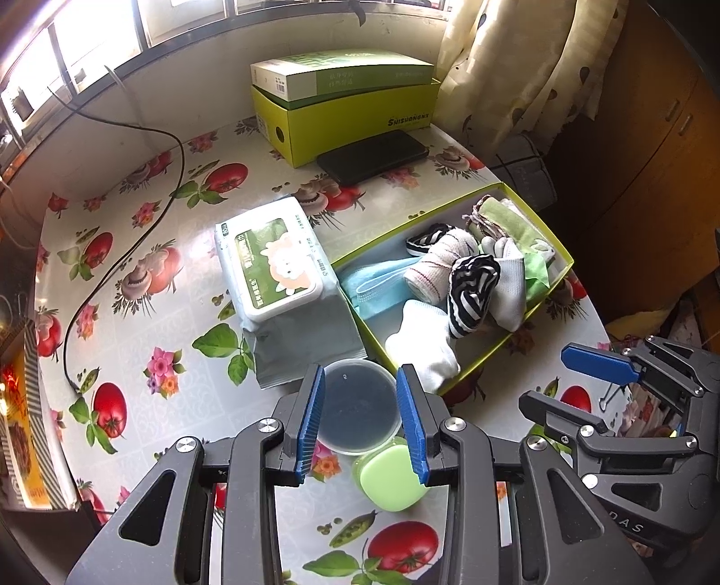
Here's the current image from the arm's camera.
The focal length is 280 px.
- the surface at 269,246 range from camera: 222 mm.
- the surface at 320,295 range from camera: 212 mm.
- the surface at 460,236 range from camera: 245 mm.
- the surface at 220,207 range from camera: 322 mm.
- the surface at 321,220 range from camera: 318 mm.
